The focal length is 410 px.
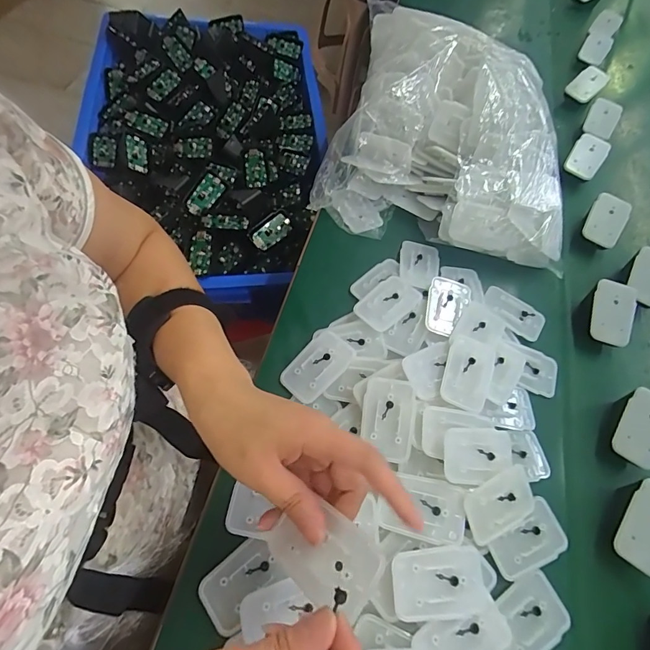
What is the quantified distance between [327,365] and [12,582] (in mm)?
254

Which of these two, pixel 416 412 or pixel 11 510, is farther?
pixel 416 412

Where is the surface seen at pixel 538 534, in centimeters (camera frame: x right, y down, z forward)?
(17.8, 17.3, 33.9)

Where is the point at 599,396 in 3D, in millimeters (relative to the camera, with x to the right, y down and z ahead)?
(285, 73, 414)

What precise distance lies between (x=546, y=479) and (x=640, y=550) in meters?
0.08

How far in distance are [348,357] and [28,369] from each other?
25.3cm

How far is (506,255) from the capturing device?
0.44 m

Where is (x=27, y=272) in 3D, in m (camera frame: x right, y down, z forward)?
(-0.139, -0.025, 0.199)

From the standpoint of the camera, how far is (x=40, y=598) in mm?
205

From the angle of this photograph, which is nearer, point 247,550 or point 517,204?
point 247,550

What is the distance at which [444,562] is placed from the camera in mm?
309

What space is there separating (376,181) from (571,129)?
36.2 centimetres

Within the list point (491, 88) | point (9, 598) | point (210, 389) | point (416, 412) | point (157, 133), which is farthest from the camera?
point (157, 133)

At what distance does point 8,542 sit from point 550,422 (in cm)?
40.7

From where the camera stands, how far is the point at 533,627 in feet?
1.01

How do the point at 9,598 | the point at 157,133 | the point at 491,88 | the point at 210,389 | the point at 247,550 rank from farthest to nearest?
the point at 157,133, the point at 491,88, the point at 247,550, the point at 210,389, the point at 9,598

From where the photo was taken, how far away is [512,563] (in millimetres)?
327

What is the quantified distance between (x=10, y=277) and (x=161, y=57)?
70.6 centimetres

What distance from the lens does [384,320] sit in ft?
1.34

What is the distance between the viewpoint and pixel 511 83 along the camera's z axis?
16.48 inches

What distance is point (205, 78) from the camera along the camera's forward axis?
717mm

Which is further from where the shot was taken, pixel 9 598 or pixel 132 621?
pixel 132 621

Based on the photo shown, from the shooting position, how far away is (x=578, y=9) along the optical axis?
72.7 centimetres
